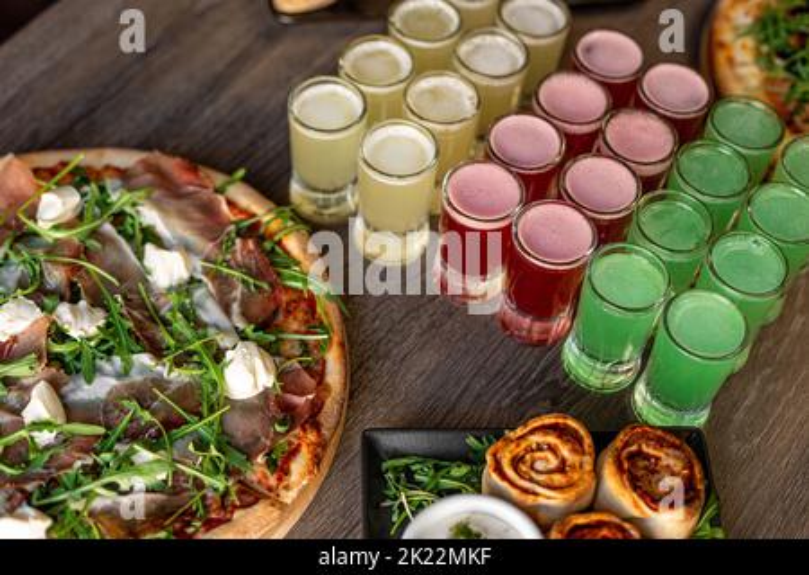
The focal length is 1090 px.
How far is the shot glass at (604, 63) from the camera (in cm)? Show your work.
Edges: (577, 40), (633, 97)
Physical span ≈ 5.2 cm
Span in pixels = √((633 - 577)² + (97 - 40)²) = 80 px
Depth = focal length · physical span / span in pixels = 1090 · 5.2 / 80 = 70.8 cm
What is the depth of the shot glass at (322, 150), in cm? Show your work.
Edges: (327, 75), (328, 225)
Physical span ≈ 9.2 cm
Span in pixels = √((328 - 327)² + (225 - 75)²) = 150 px
Depth = focal length · physical span / span in pixels = 1090 · 9.2 / 150 = 66.9 cm
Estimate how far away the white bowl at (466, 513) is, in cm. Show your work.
Edges: (401, 534), (542, 533)
Physical span ≈ 6.7 cm
Span in pixels = √((542 - 401)² + (534 - 533)²) = 141 px
Depth = focal length · physical span / span in pixels = 1090 · 6.7 / 141 = 51.8 cm
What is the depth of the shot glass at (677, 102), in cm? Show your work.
Edges: (642, 74), (702, 124)
Physical span ≈ 5.0 cm
Span in pixels = √((702 - 642)² + (124 - 74)²) = 78 px
Depth = focal length · physical span / span in pixels = 1090 · 5.0 / 78 = 69.9 cm
